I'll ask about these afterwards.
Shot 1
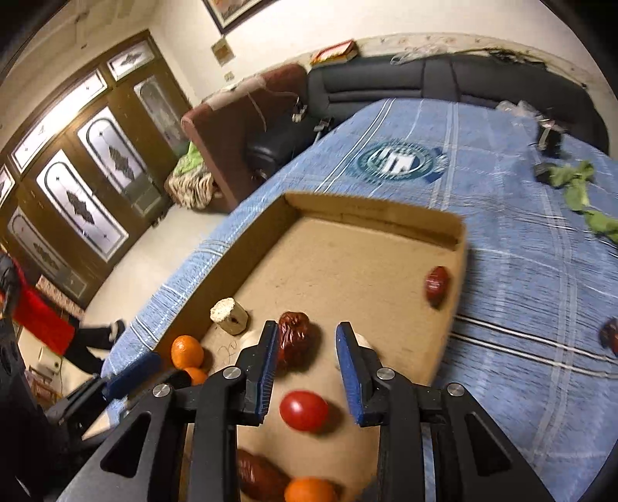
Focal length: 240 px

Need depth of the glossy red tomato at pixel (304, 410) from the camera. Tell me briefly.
About 126 millimeters.
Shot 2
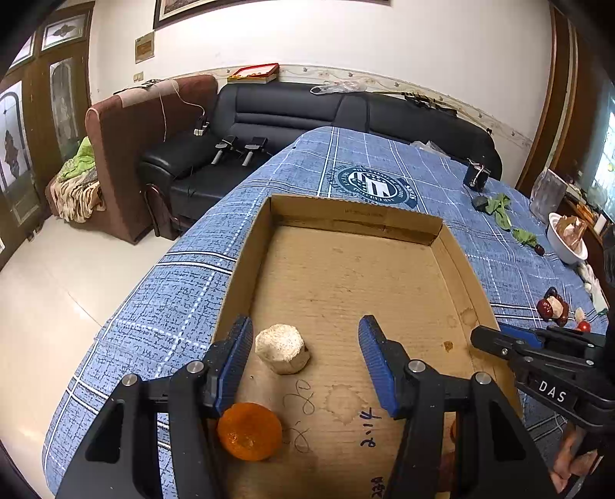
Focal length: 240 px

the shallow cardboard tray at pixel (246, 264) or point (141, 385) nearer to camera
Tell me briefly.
Going with point (141, 385).
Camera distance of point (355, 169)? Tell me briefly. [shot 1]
321 millimeters or so.
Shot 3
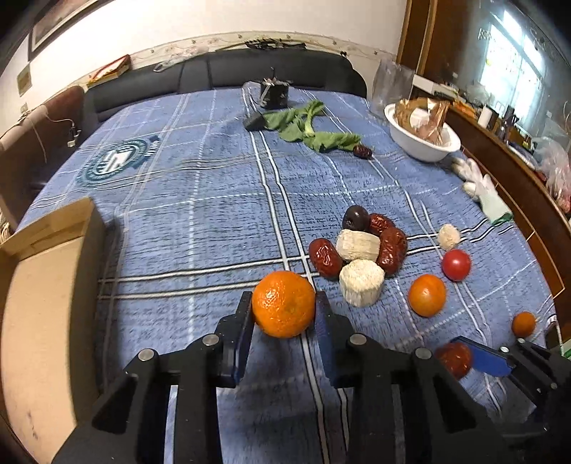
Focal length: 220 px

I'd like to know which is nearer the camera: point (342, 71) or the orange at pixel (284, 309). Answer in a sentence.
The orange at pixel (284, 309) is closer.
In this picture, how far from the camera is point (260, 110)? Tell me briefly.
Approximately 374 millimeters.
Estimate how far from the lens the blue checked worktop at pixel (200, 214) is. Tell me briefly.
185 millimeters.
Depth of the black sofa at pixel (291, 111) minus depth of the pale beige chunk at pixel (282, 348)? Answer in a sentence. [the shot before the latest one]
It's 1024 millimeters deeper.
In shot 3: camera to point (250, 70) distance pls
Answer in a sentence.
It's about 902 millimeters away.
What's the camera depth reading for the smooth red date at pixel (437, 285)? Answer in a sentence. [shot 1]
The camera is 156 millimeters from the smooth red date at pixel (437, 285).
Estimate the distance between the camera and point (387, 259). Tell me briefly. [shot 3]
Close to 151 millimeters.
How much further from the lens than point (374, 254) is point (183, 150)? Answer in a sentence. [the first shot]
My estimate is 2479 millimeters.
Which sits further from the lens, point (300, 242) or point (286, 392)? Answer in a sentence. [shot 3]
Point (300, 242) is the more distant one.
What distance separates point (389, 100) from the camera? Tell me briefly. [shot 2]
Depth: 1066 millimeters.
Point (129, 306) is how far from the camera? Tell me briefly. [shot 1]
1765 millimeters from the camera.
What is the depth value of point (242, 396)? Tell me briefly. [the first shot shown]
71 millimeters or so.
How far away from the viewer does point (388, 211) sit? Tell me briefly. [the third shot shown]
Around 213 millimeters.
